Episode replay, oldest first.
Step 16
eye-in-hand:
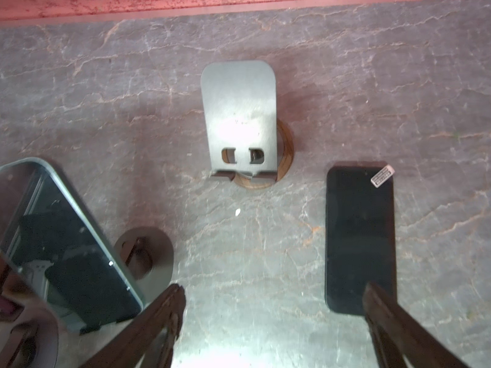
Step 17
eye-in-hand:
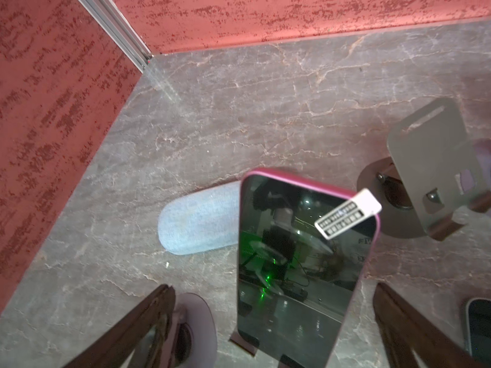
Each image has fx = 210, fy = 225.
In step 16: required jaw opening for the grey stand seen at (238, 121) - 68 millimeters
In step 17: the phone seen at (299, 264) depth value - 118 millimeters
